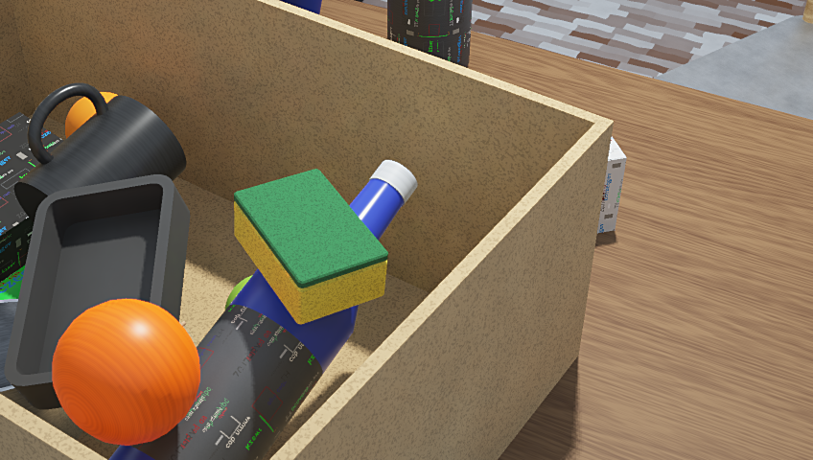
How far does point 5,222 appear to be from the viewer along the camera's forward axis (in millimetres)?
944

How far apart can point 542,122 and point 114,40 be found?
421 millimetres

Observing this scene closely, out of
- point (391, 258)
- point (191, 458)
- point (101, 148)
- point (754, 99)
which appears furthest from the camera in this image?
point (754, 99)

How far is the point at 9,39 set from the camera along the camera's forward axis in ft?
3.60

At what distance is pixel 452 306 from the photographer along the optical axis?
2.164 feet

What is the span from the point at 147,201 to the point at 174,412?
21.2cm

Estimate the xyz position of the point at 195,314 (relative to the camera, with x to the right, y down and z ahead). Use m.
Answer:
(-0.169, 0.068, 0.946)

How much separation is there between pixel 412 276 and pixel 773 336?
29.1 cm

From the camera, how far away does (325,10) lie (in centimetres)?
132.8

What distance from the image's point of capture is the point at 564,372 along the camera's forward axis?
0.90 m

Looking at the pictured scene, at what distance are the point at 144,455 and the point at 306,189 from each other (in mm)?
193

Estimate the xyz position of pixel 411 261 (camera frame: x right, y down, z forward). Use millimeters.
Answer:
(4, 25, 960)

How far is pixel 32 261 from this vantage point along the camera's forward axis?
31.12 inches

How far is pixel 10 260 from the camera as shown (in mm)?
961

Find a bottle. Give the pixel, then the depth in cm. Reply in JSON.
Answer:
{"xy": [267, 356], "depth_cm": 73.1}

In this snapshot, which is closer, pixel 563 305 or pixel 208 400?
pixel 208 400

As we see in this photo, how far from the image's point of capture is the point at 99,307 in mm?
666

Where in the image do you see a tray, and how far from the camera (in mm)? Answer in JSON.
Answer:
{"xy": [94, 267], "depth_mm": 812}

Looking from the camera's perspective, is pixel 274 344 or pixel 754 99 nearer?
pixel 274 344
